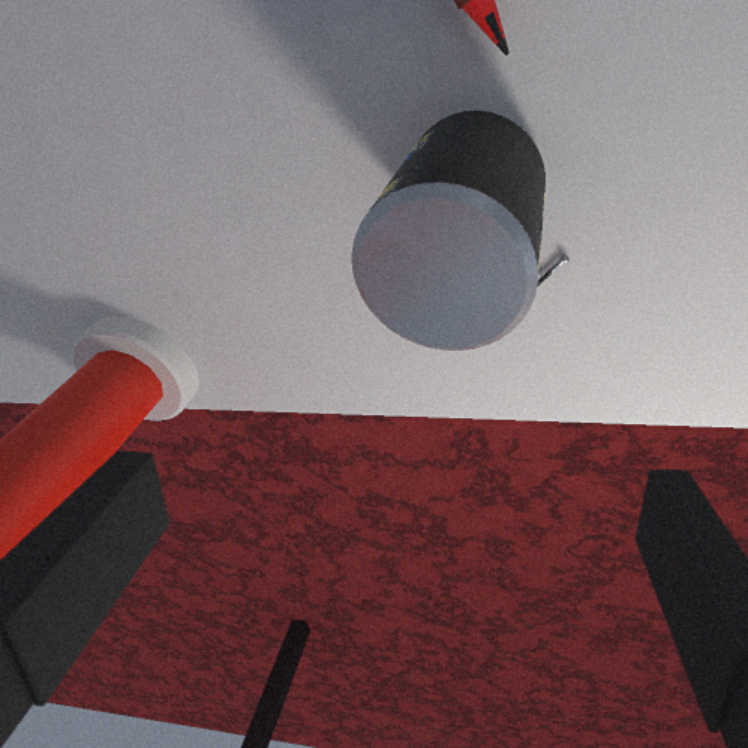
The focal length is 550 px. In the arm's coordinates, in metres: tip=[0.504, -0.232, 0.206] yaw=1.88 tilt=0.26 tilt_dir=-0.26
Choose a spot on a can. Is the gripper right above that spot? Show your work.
Can: at (456, 236)
Where the gripper would land: (476, 238)
Offset right in the image ≈ -0.007 m
Offset up in the image ≈ 0.000 m
Image right, in the arm's axes = (cos(yaw), sin(yaw)) = (cos(1.88), sin(1.88)) = (-0.304, 0.953)
Image up, in the arm's axes = (-sin(yaw), cos(yaw)) = (-0.953, -0.304)
Move = offset right × image right + offset up × image up = -0.007 × (-0.304, 0.953) + 0.000 × (-0.953, -0.304) = (0.002, -0.007) m
Goal = tip + move = (0.504, -0.232) + (0.002, -0.007) = (0.506, -0.239) m
Length of the move = √(0.002² + (-0.007)²) = 0.007 m
Lined up (within 0.02 m)? 0.007 < 0.02, so yes
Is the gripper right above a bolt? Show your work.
Bolt: at (553, 269)
Where the gripper would land: (476, 238)
Offset right in the image ≈ 0.034 m
Offset up in the image ≈ -0.067 m
Image right, in the arm's axes = (cos(yaw), sin(yaw)) = (cos(1.88), sin(1.88)) = (-0.304, 0.953)
Image up, in the arm's axes = (-sin(yaw), cos(yaw)) = (-0.953, -0.304)
Move = offset right × image right + offset up × image up = 0.034 × (-0.304, 0.953) + (-0.067) × (-0.953, -0.304) = (0.054, 0.053) m
Goal = tip + move = (0.504, -0.232) + (0.054, 0.053) = (0.558, -0.179) m
Length of the move = √(0.054² + 0.053²) = 0.076 m
Lined up (within 0.02 m)? 0.076 ≥ 0.02, so no
